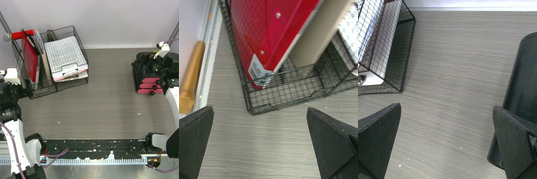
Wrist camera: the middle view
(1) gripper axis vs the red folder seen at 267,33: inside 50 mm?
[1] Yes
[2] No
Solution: 1
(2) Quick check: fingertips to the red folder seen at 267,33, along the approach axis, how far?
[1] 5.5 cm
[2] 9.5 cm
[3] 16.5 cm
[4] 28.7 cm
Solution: 3
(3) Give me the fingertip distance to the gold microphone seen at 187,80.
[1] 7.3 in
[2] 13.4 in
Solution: 2
